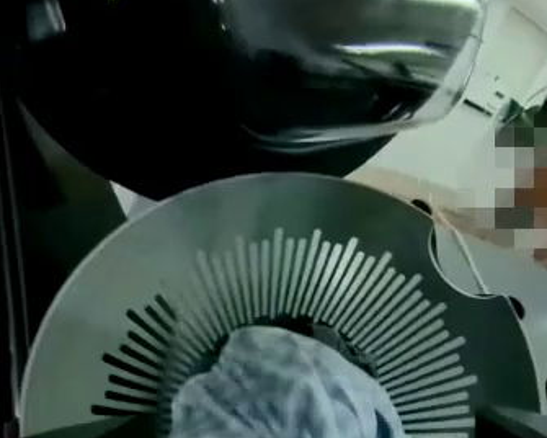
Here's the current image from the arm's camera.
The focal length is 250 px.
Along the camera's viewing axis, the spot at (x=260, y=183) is 216 mm out.
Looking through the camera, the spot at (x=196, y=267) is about 245 mm away.
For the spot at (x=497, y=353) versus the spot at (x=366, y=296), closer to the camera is the spot at (x=497, y=353).
